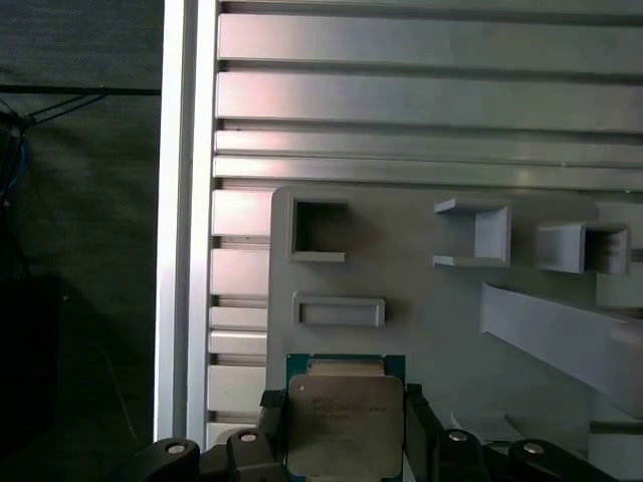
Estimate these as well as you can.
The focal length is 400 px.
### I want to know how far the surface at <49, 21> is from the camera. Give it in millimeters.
1136 mm

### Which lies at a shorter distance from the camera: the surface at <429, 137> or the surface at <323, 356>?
the surface at <323, 356>

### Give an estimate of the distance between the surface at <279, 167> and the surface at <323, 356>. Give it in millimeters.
145 mm

